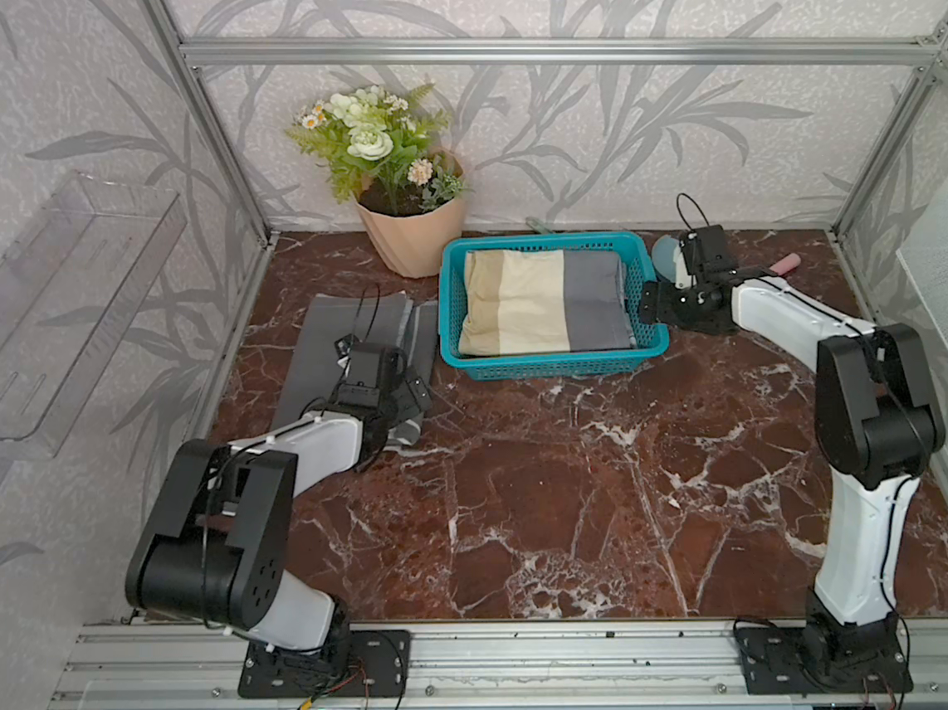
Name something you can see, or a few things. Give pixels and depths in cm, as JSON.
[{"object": "aluminium front rail", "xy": [103, 668], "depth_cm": 76.1}]
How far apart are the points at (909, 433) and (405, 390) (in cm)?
61.9
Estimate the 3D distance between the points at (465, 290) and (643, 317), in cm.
29.5
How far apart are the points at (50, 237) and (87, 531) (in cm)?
38.4
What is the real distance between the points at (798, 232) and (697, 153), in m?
0.29
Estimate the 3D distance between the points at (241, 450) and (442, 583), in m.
0.43
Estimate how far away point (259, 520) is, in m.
0.46
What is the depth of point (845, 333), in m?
0.58
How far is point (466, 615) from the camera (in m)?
0.79
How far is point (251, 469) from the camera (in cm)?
48.0
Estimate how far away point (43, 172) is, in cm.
72.3
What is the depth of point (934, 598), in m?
0.80
